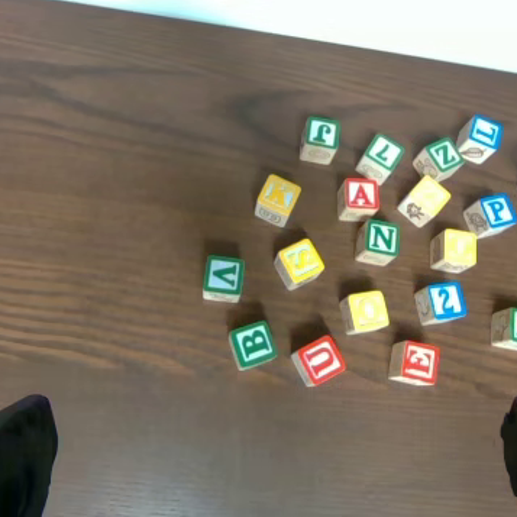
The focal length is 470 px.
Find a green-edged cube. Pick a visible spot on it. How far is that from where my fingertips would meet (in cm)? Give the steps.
Where the fingertips would meet: at (270, 423), depth ≈ 9.5 cm
Green-edged cube: at (251, 338), depth ≈ 36.6 cm
Forward = object depth - fingertip depth = 36.6 - 9.5 = 27.1 cm
Right of the fingertips ≈ -1.8 cm
Down from the fingertips ≈ 2.9 cm
Straight-line distance = √(forward² + right² + down²) = √(27.1² + (-1.8)² + 2.9²) = 27.3 cm
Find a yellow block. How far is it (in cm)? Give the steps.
Position in the image: (280, 191)
Opposite edges: (263, 186), (294, 202)
Size in pixels = √((294 - 263)² + (202 - 186)²) = 35 px
Real size ≈ 3.0 cm
Depth = focal length × real size / size in pixels = 470 × 3.0 / 35 = 40.3 cm
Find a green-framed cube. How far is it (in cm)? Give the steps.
Position in the image: (380, 233)
Opposite edges: (356, 238), (400, 247)
Size in pixels = √((400 - 356)² + (247 - 238)²) = 45 px
Real size ≈ 3.8 cm
Depth = focal length × real size / size in pixels = 470 × 3.8 / 45 = 39.7 cm
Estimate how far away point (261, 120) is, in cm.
45.8
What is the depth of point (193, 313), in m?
0.395
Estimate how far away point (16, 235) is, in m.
0.395
